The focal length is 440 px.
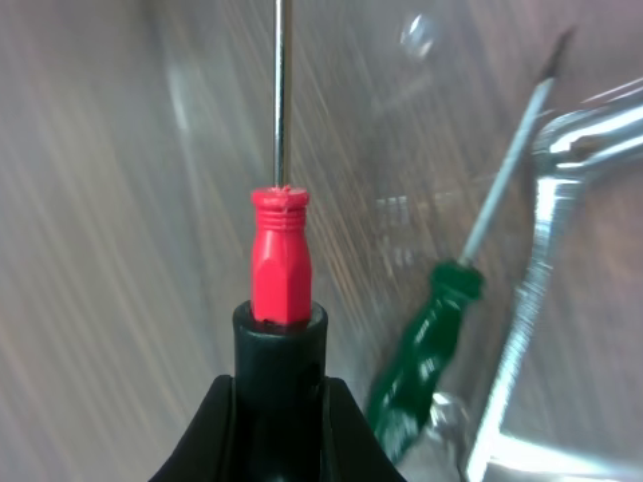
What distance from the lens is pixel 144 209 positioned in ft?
0.529

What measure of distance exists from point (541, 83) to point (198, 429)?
12.6 cm

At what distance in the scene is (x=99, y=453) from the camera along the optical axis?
197 mm

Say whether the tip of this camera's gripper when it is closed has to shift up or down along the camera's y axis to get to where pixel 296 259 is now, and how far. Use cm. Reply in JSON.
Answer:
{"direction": "up", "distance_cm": 3.1}

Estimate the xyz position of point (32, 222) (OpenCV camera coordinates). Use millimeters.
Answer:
(-122, -8, 173)

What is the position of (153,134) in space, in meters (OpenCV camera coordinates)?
(-0.061, -0.039, 0.153)

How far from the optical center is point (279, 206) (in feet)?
0.254

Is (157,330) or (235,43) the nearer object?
(235,43)

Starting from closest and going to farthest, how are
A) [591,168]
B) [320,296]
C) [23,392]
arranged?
1. [591,168]
2. [320,296]
3. [23,392]

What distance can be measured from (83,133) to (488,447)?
188 mm

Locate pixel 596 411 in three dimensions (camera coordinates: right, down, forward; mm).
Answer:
(89, 55, 149)

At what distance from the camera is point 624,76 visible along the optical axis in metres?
0.125

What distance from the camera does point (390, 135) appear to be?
13.9cm

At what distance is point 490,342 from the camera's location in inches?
5.88

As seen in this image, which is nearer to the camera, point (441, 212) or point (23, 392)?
point (441, 212)

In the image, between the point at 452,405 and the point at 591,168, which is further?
the point at 452,405

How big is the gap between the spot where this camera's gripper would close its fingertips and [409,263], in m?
0.071

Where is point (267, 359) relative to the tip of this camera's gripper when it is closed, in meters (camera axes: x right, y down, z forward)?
(-0.001, -0.013, -0.016)

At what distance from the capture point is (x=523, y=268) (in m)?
0.142

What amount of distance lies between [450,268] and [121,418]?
15.7 cm

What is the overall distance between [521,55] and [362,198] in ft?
0.199

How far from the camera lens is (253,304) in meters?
0.081

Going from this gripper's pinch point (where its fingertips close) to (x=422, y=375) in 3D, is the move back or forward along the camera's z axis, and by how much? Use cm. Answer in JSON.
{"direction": "forward", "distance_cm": 4.6}

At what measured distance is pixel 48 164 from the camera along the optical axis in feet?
0.539

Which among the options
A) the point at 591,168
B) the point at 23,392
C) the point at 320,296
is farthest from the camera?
the point at 23,392

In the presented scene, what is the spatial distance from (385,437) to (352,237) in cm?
6.9

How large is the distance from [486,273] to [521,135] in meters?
0.043
